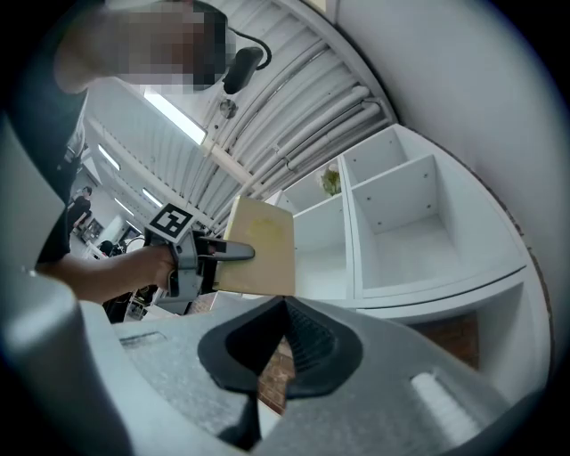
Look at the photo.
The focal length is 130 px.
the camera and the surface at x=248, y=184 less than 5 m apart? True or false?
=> true
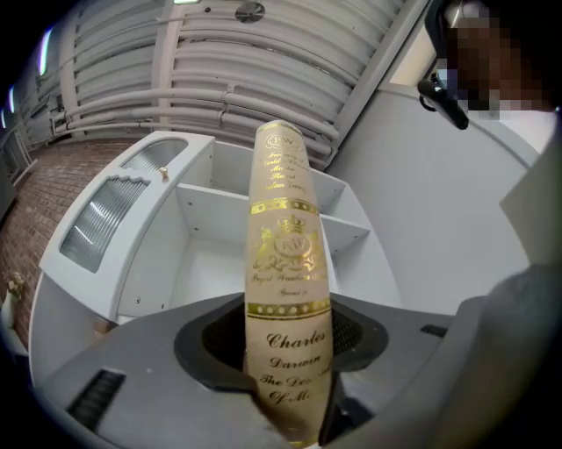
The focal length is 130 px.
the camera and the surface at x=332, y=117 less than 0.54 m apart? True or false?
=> false
